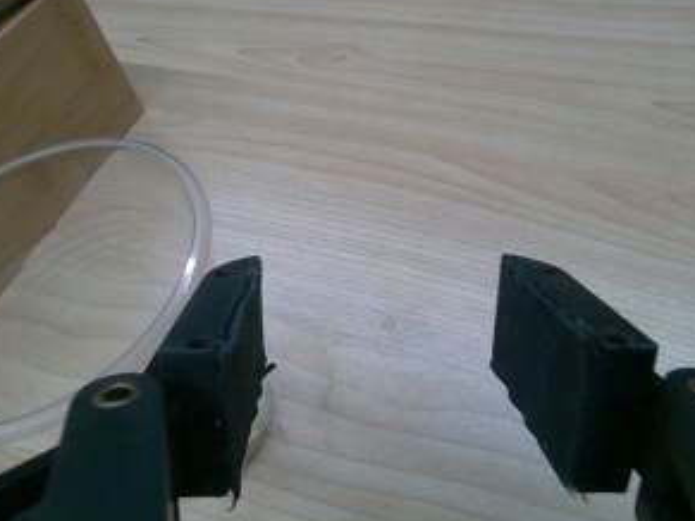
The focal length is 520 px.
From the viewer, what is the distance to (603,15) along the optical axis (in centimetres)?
27.7

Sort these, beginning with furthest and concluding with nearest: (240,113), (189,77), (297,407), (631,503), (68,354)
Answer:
(189,77) > (240,113) > (68,354) > (297,407) > (631,503)

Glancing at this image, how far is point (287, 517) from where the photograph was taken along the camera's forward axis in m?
0.156

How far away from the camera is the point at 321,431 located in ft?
0.555

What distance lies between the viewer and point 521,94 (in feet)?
0.818

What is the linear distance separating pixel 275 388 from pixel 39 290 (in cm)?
11.6

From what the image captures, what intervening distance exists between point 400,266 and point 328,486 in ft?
0.274

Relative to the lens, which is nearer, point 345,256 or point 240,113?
point 345,256

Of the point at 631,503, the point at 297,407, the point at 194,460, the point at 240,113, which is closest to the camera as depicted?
the point at 194,460

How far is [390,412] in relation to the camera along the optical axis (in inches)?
6.71

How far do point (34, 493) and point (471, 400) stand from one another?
133 mm

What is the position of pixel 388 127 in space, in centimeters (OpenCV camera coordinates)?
(1.9, -6.3, 24.8)

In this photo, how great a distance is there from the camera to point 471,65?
0.873 ft

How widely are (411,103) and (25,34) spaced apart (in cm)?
17.1

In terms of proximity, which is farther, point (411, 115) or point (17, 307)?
point (411, 115)

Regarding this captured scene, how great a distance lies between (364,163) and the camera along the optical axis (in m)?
0.236

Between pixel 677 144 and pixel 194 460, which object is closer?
pixel 194 460

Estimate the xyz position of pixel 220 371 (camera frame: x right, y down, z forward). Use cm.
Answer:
(-1.7, 1.5, 7.0)

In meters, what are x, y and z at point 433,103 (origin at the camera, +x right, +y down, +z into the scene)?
(0.042, -0.076, 0.253)

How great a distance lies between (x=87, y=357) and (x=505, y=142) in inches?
7.68

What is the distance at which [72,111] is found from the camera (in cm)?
23.7

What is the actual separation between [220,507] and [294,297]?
0.076 metres

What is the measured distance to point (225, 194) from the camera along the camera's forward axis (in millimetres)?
236
